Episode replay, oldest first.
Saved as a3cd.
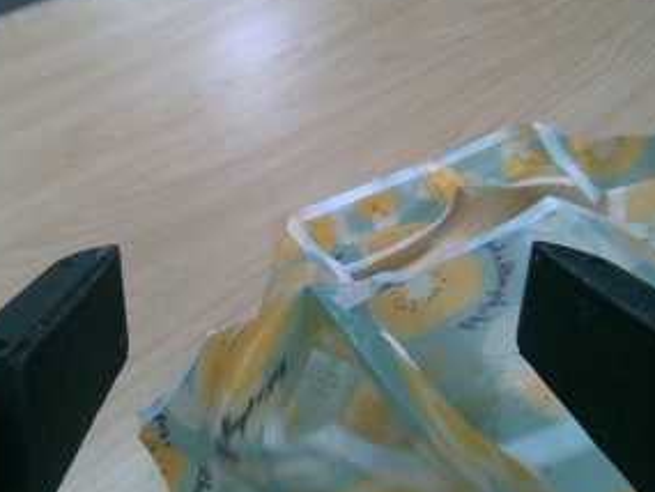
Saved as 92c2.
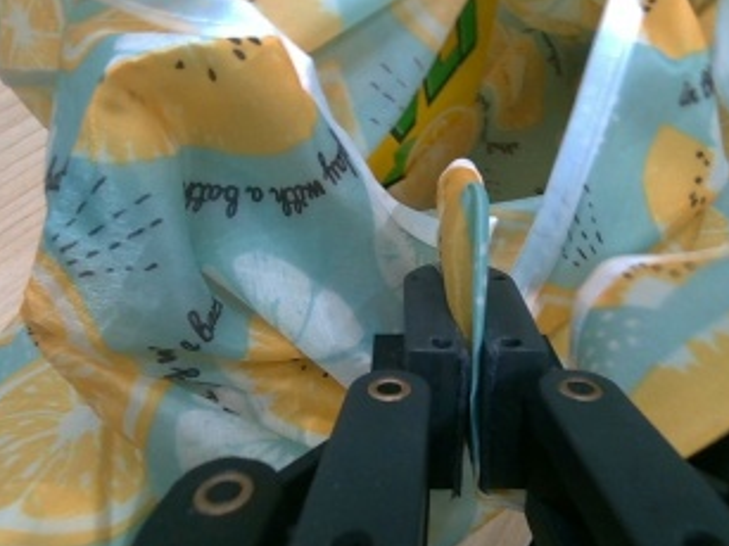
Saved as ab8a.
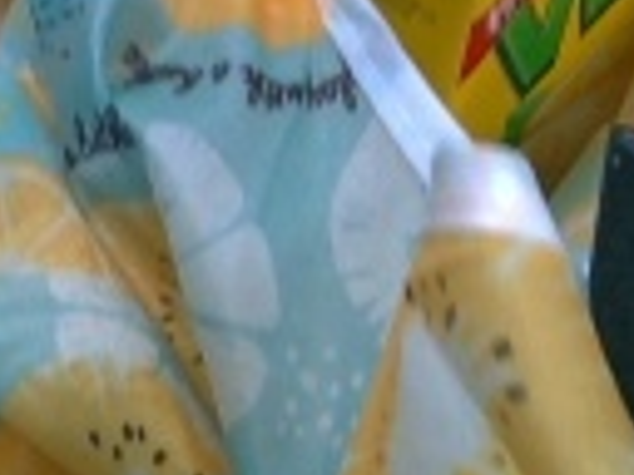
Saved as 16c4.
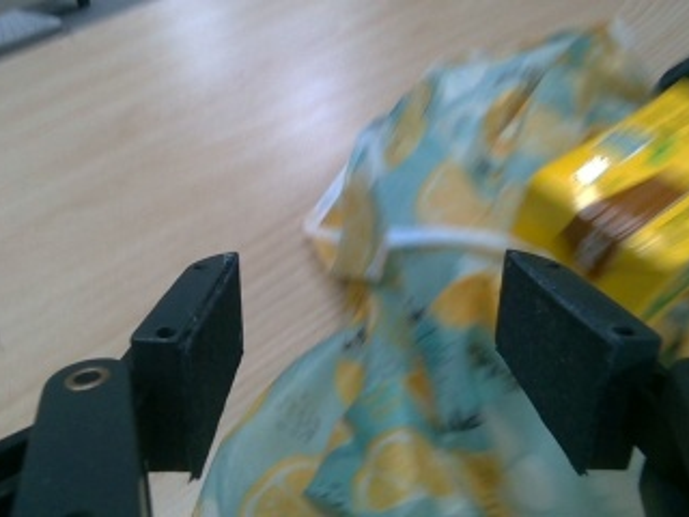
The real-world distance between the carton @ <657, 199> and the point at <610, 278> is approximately 23 mm.
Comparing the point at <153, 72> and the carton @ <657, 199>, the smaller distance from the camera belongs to the carton @ <657, 199>.
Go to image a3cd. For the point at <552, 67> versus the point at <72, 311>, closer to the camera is the point at <72, 311>.
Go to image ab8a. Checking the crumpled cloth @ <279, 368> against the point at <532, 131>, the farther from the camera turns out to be the point at <532, 131>.
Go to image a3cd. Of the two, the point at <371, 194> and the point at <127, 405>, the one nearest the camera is the point at <127, 405>.
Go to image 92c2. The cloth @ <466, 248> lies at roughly 95 mm from the camera.
